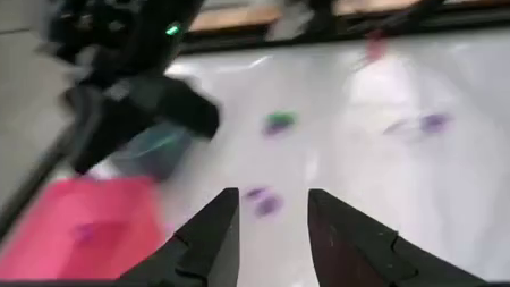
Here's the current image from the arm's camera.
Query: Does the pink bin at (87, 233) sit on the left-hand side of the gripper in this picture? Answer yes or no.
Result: Yes
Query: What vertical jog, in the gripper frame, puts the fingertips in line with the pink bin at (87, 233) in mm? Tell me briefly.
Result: Roughly 187mm down.
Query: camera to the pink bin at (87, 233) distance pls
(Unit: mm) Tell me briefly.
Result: About 420mm.
